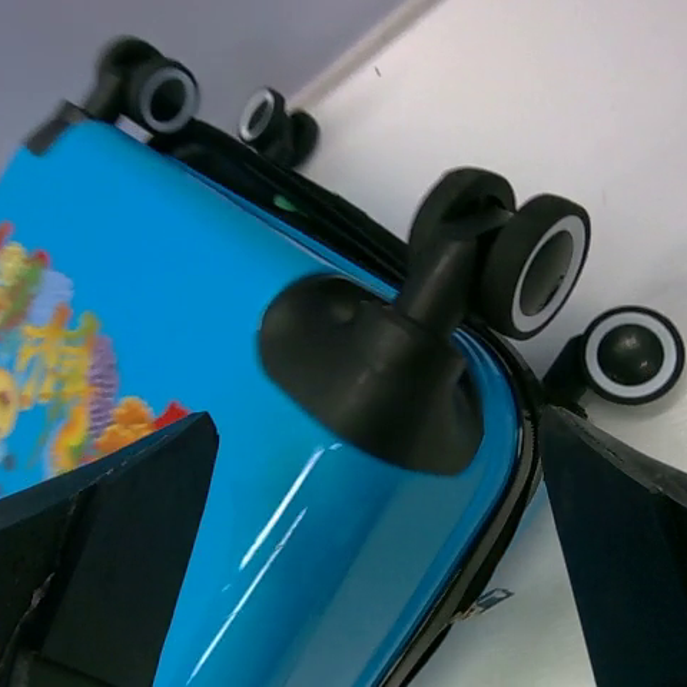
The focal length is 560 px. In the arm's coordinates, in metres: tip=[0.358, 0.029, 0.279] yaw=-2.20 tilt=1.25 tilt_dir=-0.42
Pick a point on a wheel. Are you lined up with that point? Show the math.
Wheel: at (633, 349)
Spot straight below the gripper: (604, 487)
Error right in the picture: about 0.035 m
Error up in the picture: about 0.075 m
Picture right, in the arm's axes = (cos(yaw), sin(yaw)) = (cos(-2.20), sin(-2.20)) = (-0.589, -0.808)
Picture up, in the arm's axes = (-sin(yaw), cos(yaw)) = (0.808, -0.589)
Move = error right * picture right + error up * picture up = 0.035 * (-0.589, -0.808) + 0.075 * (0.808, -0.589) = (0.040, -0.072) m
Goal = tip + move = (0.358, 0.029) + (0.040, -0.072) = (0.398, -0.043) m
Distance to move = sqrt(0.040^2 + (-0.072)^2) = 0.082 m
Lined up (within 0.02 m)? 0.082 >= 0.02, so no
